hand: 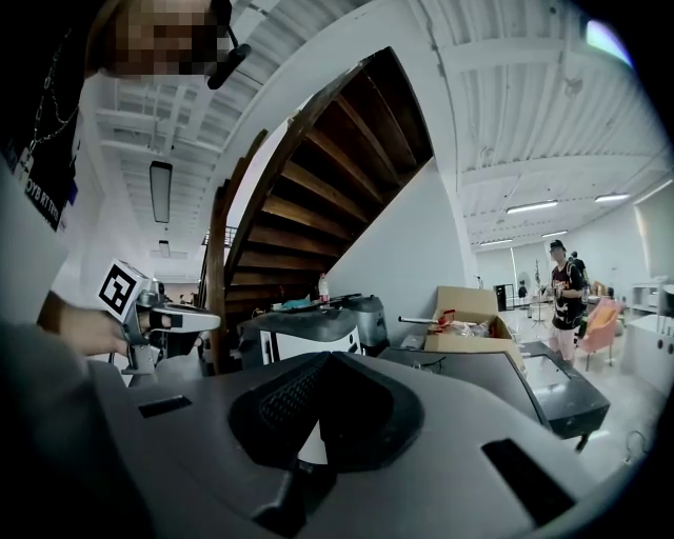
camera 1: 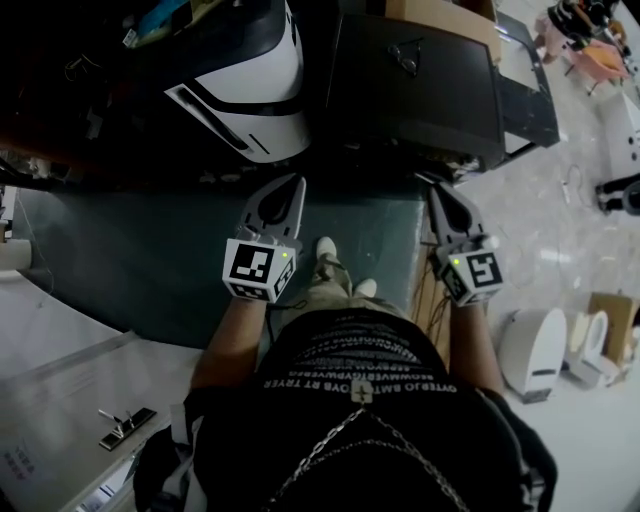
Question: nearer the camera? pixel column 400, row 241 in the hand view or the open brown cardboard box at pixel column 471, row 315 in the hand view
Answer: open brown cardboard box at pixel column 471, row 315 in the hand view

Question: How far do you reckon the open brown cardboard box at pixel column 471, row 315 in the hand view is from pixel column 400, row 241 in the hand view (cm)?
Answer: 102

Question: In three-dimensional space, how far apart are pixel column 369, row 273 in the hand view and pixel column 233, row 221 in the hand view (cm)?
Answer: 168

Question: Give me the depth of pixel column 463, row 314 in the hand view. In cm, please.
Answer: 117

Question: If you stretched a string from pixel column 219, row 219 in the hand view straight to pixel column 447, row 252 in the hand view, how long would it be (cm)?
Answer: 232

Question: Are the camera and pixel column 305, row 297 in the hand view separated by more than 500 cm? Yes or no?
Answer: No.

